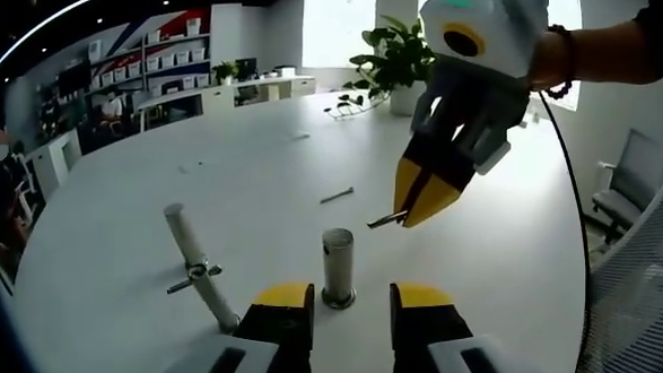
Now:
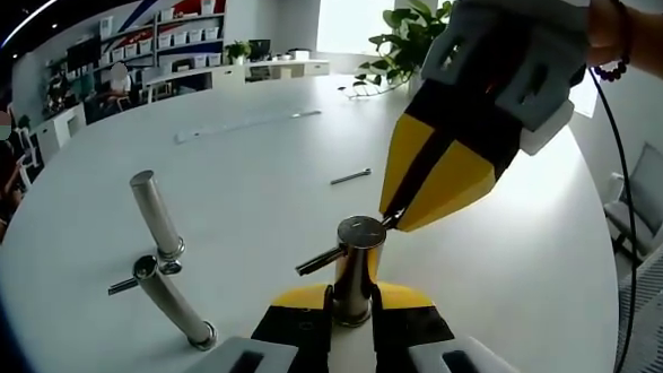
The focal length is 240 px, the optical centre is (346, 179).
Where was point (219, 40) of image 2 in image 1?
[206, 60]
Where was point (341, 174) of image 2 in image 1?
[329, 193]
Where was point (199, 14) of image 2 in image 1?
[185, 35]
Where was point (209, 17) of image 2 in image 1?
[195, 38]
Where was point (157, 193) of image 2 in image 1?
[187, 221]
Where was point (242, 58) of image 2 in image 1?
[230, 78]
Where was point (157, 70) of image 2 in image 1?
[147, 93]
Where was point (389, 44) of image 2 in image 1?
[369, 64]
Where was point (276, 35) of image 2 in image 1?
[261, 53]
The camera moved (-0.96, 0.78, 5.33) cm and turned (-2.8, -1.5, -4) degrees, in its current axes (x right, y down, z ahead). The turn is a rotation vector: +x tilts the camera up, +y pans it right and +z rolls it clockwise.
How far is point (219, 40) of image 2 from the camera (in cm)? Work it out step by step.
Same point in image 1: (206, 60)
Lens distortion: too large to triangulate
Depth ~ 388.9 cm
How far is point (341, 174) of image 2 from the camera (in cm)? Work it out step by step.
Same point in image 1: (329, 193)
Lens distortion: small
Corrected for the turn = (329, 193) rotated by (2.8, 1.5, 4) degrees = (335, 180)
Disparity in x = 335 - 341 = -6 px, too small to triangulate
Depth ~ 26.3 cm
